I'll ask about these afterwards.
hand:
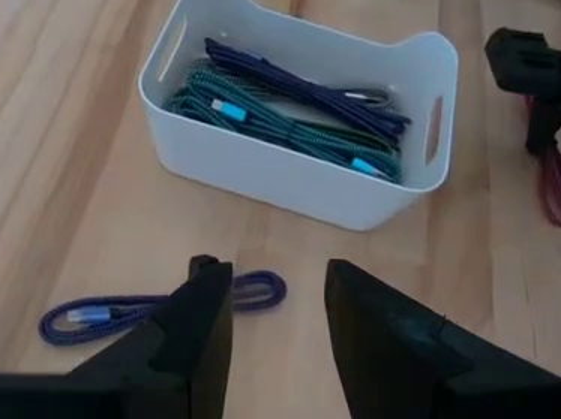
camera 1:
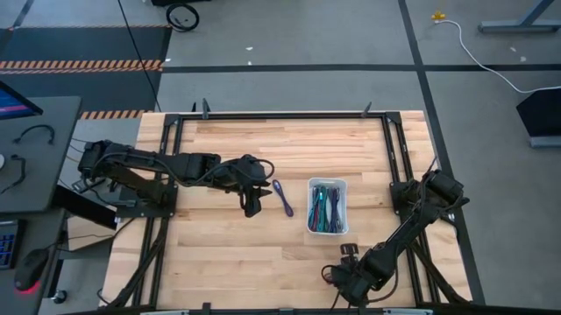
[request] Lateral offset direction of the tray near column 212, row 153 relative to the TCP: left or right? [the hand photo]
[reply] left
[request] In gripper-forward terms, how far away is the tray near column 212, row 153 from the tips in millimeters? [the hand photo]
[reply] 201
